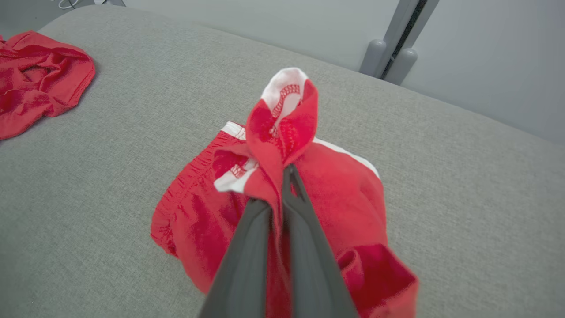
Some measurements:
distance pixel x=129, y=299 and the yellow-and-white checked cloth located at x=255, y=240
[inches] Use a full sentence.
I can't spot any yellow-and-white checked cloth.
